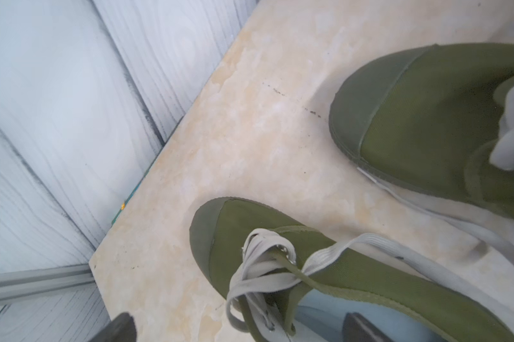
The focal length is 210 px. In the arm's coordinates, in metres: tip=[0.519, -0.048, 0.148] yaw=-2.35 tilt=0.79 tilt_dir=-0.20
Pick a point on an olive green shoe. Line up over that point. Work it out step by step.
Olive green shoe: at (291, 278)
Where the gripper would land: (265, 294)
Error right in the picture: about 0.016 m
Error up in the picture: about 0.010 m
Picture right, in the arm's axes = (cos(yaw), sin(yaw)) = (cos(-2.35), sin(-2.35)) = (-0.703, -0.711)
Picture up, in the arm's axes = (-sin(yaw), cos(yaw)) = (0.711, -0.703)
Move = error right * picture right + error up * picture up = 0.016 * (-0.703, -0.711) + 0.010 * (0.711, -0.703) = (-0.004, -0.018) m
Target = tip + move = (0.519, -0.048) + (-0.004, -0.018) = (0.515, -0.066) m
Length of the move = sqrt((-0.004)^2 + (-0.018)^2) = 0.018 m
Lined up before moving (within 0.02 m)? 0.018 < 0.02, so yes
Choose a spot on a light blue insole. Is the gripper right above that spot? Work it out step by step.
Light blue insole: at (395, 324)
Where the gripper would land: (265, 294)
Error right in the picture: about 0.070 m
Error up in the picture: about -0.022 m
Picture right, in the arm's axes = (cos(yaw), sin(yaw)) = (cos(-2.35), sin(-2.35)) = (-0.703, -0.711)
Picture up, in the arm's axes = (-sin(yaw), cos(yaw)) = (0.711, -0.703)
Move = error right * picture right + error up * picture up = 0.070 * (-0.703, -0.711) + (-0.022) * (0.711, -0.703) = (-0.065, -0.034) m
Target = tip + move = (0.519, -0.048) + (-0.065, -0.034) = (0.454, -0.082) m
Length of the move = sqrt((-0.065)^2 + (-0.034)^2) = 0.073 m
Lined up (within 0.02 m)? 0.073 >= 0.02, so no
